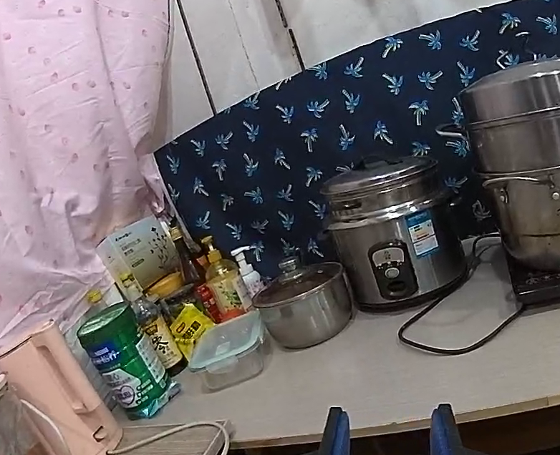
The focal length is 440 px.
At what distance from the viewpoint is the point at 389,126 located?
976 mm

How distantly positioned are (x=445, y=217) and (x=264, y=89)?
55.5cm

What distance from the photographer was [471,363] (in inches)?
21.24

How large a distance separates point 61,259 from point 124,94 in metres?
0.458

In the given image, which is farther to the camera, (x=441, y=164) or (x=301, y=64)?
(x=301, y=64)

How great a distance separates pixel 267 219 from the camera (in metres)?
1.204

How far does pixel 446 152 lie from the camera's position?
945mm

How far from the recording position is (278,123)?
3.537ft

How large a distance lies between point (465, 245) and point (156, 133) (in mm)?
909

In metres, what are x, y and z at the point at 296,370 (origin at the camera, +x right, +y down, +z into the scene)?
(0.025, 0.243, 0.736)

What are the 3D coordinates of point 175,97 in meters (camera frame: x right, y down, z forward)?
(-0.329, -0.397, 1.288)

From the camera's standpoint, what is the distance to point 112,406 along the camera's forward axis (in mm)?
798

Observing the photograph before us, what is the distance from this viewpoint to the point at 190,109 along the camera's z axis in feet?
4.192

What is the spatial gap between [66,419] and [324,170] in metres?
0.781

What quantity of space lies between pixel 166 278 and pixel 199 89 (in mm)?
547

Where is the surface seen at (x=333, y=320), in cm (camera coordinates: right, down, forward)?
(9.8, 17.3, 81.2)

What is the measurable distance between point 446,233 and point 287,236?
0.519m

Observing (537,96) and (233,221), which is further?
(233,221)

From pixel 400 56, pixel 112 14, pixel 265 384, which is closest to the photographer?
pixel 265 384

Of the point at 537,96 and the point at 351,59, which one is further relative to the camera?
the point at 351,59

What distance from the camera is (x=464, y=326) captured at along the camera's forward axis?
64.4cm

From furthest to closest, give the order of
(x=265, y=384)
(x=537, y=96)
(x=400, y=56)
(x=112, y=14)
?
(x=112, y=14)
(x=400, y=56)
(x=265, y=384)
(x=537, y=96)

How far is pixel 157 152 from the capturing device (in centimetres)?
124.2
